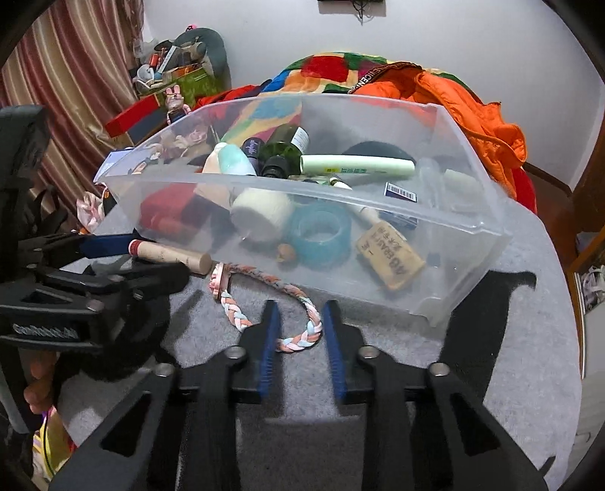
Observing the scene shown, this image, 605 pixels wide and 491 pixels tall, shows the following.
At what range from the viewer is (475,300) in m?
0.112

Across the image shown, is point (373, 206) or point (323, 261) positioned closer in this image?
point (373, 206)

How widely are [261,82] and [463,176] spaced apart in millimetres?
1883

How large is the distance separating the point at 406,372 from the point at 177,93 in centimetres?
129.5

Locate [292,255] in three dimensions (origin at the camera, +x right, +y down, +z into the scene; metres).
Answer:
(-0.002, 0.002, 0.113)

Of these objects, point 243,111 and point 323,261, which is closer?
point 323,261

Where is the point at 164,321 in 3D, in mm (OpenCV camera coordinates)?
(-86, 45, 128)

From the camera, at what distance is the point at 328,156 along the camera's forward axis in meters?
0.179

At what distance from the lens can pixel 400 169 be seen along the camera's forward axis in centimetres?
18.8

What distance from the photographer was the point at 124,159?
151mm

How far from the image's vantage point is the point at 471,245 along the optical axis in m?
0.064

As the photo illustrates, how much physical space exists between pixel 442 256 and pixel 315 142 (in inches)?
7.35

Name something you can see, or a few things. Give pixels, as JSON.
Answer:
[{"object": "grey blanket", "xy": [529, 340]}, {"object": "orange jacket", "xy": [473, 102]}, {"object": "red band", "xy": [134, 247]}, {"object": "clear plastic bin", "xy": [469, 223]}]

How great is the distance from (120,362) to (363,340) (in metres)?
0.151

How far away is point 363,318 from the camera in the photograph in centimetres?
11.9

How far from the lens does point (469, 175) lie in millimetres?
85

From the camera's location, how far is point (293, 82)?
1.869ft

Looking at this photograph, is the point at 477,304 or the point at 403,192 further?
the point at 403,192
